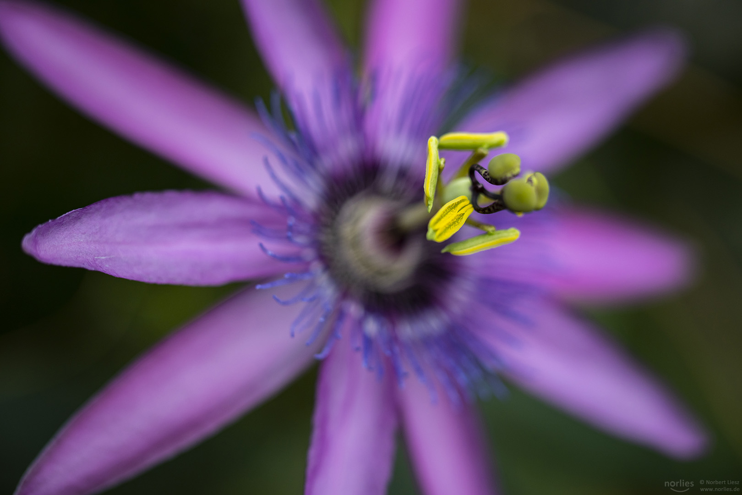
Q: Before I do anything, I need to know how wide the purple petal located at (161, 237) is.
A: 1.1 centimeters
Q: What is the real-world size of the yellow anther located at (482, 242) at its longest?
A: 1.1 centimeters
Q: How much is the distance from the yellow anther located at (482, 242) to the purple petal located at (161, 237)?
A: 4.3 centimeters
